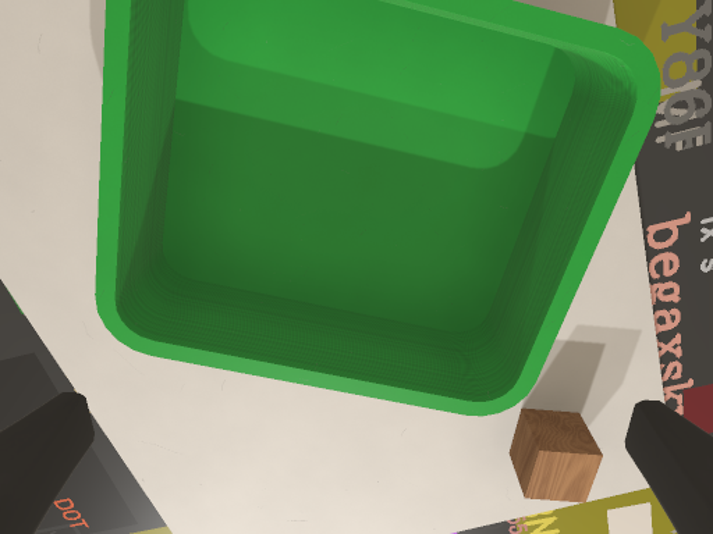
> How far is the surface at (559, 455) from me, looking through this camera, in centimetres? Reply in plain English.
The surface at (559, 455) lies at roughly 29.5 centimetres from the camera.
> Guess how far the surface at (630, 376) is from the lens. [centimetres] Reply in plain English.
In this image, the depth of the surface at (630, 376) is roughly 31.6 centimetres.
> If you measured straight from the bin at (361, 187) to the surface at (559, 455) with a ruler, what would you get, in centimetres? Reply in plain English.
distance from the bin at (361, 187) to the surface at (559, 455) is roughly 17.9 centimetres
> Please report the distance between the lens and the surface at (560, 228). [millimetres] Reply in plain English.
Seen from the camera, the surface at (560, 228) lies at a depth of 231 millimetres.
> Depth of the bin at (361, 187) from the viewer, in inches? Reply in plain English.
Relative to the camera, the bin at (361, 187) sits at a depth of 10.5 inches.
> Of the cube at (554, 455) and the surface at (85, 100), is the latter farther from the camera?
no
